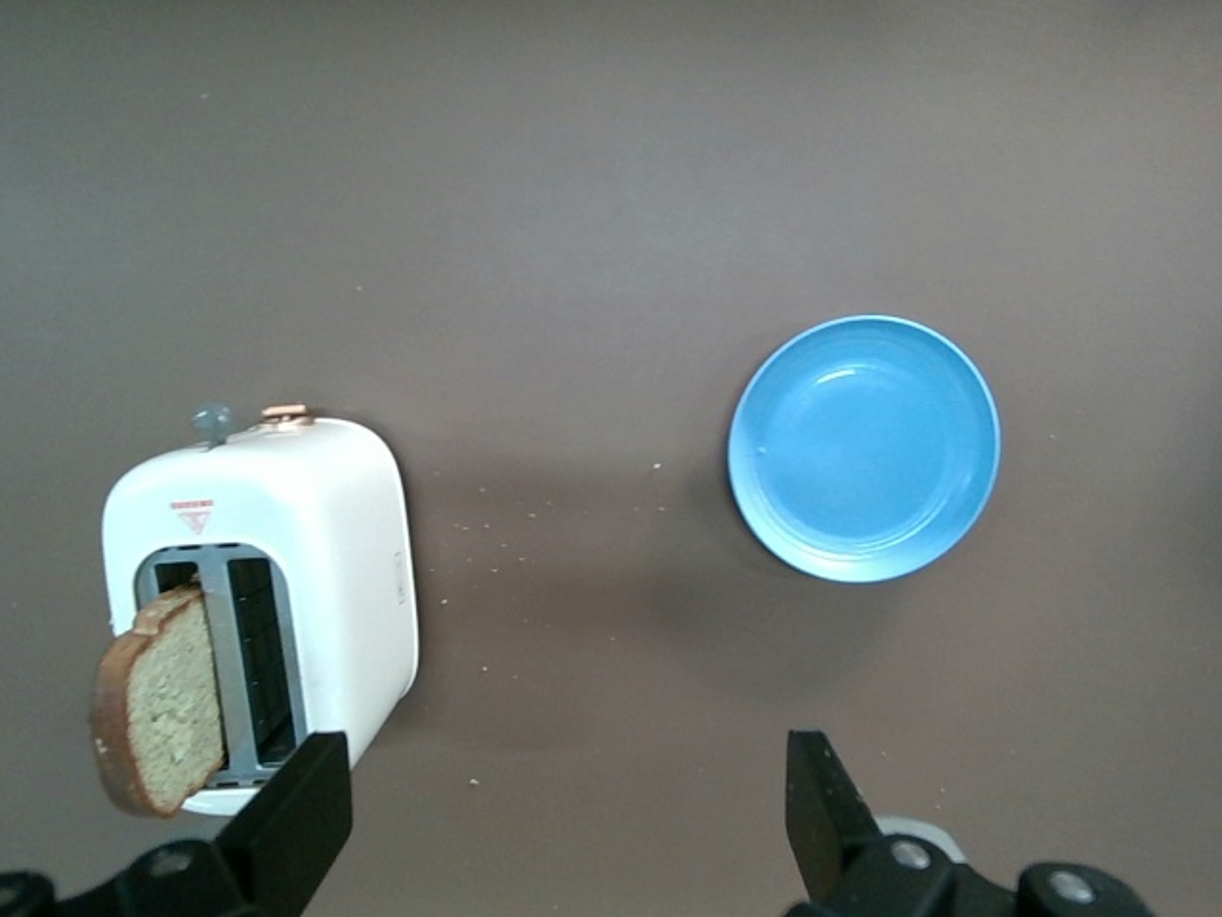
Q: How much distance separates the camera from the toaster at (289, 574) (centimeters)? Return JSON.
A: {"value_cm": 41.2}
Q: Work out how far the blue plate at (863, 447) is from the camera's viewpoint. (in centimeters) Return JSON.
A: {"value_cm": 56.0}
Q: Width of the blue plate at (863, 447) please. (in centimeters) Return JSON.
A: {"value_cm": 19.9}
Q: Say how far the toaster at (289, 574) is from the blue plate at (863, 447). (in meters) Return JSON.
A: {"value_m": 0.405}
